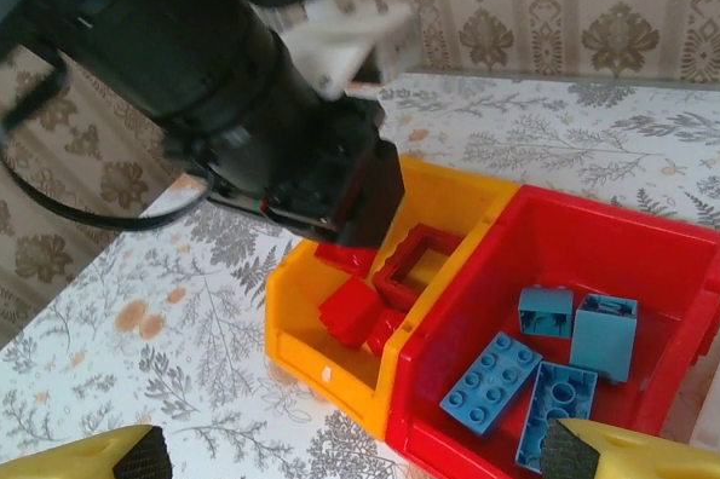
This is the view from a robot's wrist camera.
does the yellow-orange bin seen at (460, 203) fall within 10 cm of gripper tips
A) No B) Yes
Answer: A)
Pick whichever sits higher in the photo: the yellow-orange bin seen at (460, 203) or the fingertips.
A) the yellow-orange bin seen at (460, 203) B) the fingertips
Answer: A)
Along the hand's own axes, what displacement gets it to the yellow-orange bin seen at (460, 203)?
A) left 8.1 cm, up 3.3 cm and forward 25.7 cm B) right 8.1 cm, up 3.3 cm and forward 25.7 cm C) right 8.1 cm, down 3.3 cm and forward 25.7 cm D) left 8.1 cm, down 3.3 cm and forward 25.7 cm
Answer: C)
